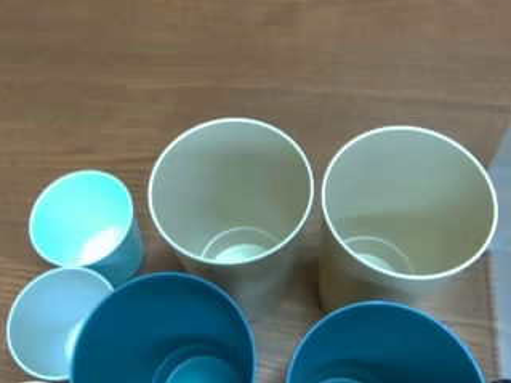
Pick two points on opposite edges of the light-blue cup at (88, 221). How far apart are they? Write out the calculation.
Physical size ≈ 8.3 cm
Edge pixels: (36, 203), (142, 240)
Size in the image = √((142 - 36)² + (240 - 203)²) = 112 px
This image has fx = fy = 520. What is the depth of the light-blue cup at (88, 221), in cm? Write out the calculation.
Depth = focal length · physical size / size in the image = 520 · 8.3 / 112 = 38.5 cm
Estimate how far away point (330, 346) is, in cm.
29.4
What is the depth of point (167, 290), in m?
0.281
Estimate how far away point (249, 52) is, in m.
0.540
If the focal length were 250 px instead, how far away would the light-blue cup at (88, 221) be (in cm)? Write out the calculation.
Depth = focal length · physical size / size in the image = 250 · 8.3 / 112 = 18.5 cm
